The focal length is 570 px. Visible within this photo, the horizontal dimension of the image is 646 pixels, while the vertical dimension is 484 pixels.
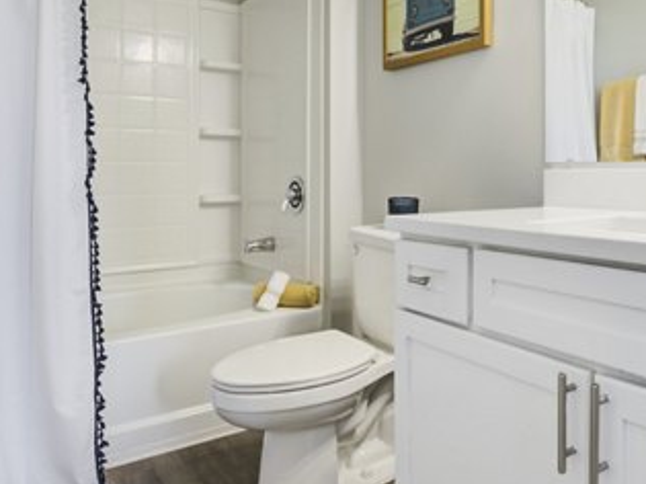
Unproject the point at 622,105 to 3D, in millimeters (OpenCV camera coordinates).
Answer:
(721, -327, 1249)

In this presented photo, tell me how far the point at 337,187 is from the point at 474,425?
1300mm

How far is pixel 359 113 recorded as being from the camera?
220 cm

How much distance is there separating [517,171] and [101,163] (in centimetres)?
187

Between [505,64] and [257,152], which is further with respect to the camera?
[257,152]

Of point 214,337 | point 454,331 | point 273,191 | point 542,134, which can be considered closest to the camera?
point 454,331

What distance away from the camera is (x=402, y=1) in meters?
1.89

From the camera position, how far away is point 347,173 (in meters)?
2.22

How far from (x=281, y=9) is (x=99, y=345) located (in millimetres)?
1501

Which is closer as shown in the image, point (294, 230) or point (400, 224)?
point (400, 224)

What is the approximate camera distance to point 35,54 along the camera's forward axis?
5.36 ft

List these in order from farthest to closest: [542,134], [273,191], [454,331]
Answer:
1. [273,191]
2. [542,134]
3. [454,331]

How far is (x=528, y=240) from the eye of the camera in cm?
89

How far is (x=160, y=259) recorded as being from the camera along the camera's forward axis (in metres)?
2.77

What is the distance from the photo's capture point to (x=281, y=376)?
5.09 feet

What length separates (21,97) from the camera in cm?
165

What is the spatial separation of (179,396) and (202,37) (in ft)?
5.46

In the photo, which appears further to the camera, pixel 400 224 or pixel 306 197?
pixel 306 197

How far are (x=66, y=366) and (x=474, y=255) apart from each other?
1.24m

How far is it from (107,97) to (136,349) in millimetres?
1202

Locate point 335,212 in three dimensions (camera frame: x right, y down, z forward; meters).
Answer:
(0.06, -0.12, 2.21)

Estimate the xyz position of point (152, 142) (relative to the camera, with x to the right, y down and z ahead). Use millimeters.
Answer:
(-760, -467, 2702)

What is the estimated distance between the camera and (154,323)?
2.71 metres
